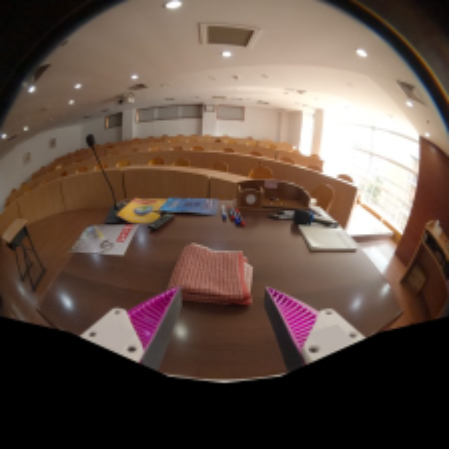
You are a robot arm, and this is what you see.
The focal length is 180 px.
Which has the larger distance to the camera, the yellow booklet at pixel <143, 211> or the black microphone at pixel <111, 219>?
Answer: Looks like the yellow booklet.
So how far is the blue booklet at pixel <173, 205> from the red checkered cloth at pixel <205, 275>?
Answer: It's about 53.5 cm.
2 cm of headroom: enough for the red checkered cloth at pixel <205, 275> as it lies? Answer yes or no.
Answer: no
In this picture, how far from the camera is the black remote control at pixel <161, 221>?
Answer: Depth: 69.9 cm.
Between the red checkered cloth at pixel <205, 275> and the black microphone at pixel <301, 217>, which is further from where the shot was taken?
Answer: The black microphone, it's more distant.
